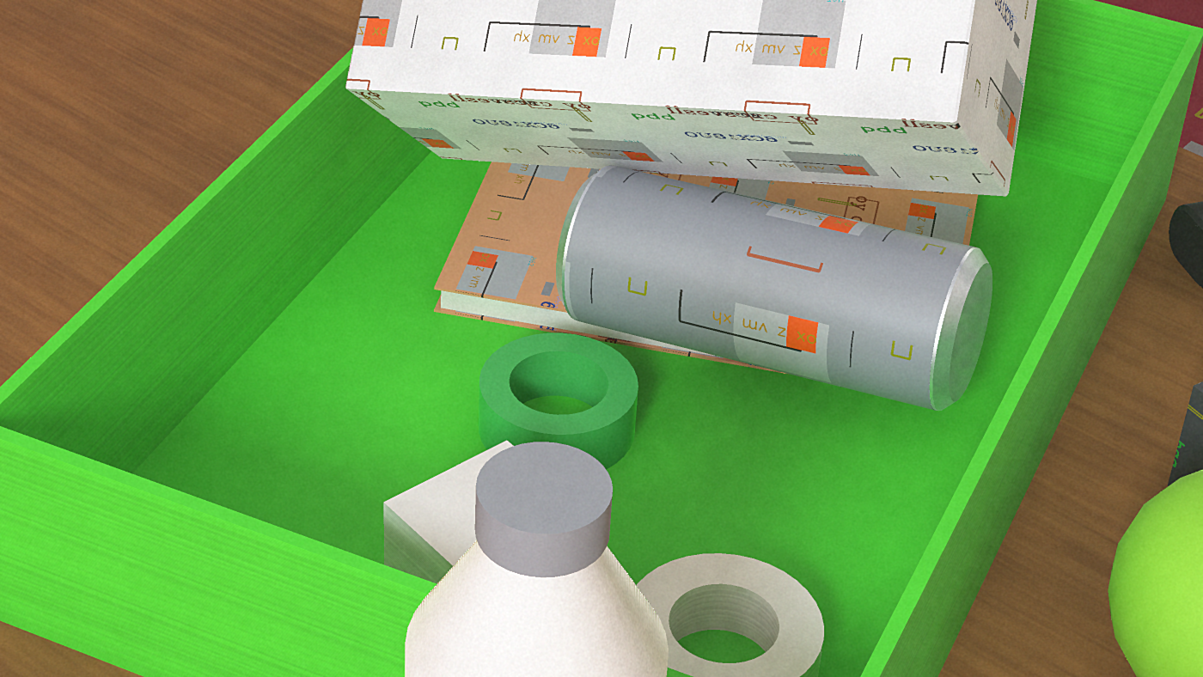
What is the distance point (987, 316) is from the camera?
0.788 metres

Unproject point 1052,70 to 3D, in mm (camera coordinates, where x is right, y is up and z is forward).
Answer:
(167, 99, 904)

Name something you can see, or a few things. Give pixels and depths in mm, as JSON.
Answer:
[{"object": "can", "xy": [775, 286], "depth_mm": 765}]

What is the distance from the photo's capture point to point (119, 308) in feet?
2.395

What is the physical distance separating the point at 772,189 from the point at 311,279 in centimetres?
17.1

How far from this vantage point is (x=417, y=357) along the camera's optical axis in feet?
2.694

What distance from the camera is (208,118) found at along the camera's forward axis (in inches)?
36.70

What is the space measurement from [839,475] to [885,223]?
0.418 ft

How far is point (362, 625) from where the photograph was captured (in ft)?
2.136

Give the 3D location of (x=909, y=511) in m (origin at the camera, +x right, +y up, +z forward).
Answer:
(0.097, -0.055, 0.773)

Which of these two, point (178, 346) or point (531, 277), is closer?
point (178, 346)

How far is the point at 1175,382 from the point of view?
2.740 ft

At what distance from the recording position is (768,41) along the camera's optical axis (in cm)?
72.8

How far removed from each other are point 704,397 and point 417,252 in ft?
0.408

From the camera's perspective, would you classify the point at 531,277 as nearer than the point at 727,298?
No

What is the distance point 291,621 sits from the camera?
66.3 centimetres

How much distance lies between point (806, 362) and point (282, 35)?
31.3cm

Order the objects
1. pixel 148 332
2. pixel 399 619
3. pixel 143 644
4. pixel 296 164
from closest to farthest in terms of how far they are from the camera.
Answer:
1. pixel 399 619
2. pixel 143 644
3. pixel 148 332
4. pixel 296 164
